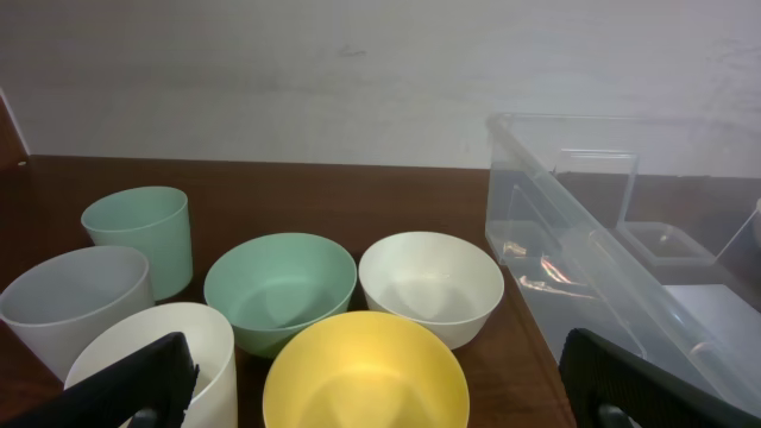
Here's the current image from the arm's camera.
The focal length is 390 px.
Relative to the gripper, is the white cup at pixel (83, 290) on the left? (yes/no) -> yes
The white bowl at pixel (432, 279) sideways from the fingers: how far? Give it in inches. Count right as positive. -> +2.0
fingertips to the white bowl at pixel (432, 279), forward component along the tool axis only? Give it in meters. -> 0.242
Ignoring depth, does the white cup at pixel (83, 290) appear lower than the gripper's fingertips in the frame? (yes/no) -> no
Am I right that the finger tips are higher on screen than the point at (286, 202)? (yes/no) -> no
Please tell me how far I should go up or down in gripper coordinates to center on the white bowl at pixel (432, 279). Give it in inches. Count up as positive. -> -6.0
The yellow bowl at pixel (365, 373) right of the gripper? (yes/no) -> no
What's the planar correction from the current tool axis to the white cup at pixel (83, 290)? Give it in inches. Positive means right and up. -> -8.4, -3.8
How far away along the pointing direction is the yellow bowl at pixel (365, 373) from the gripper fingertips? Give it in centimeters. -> 13.2
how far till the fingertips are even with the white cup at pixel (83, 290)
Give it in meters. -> 0.151
